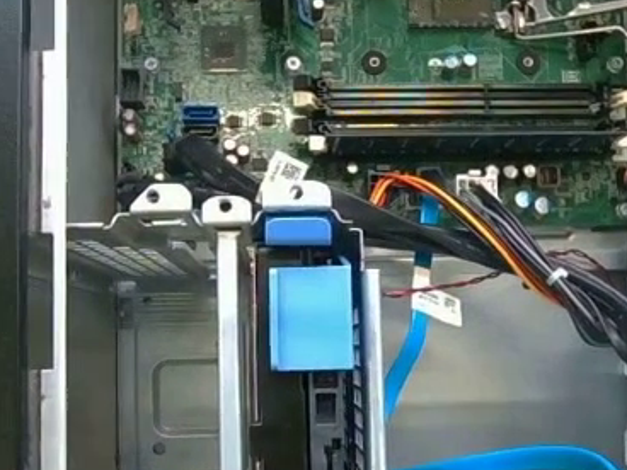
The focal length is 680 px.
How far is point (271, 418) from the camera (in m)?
0.173
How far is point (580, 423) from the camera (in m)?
0.333
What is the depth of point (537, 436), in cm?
33.1
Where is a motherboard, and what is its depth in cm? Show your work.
Pixel: (314, 14)
Endpoints: (121, 48), (626, 48)
Size in pixels = 626 − 121 = 505 px
Actual size ≈ 24.3 cm
Distance = focal length × actual size ÷ size in pixels = 680 × 24.3 ÷ 505 = 32.7 cm
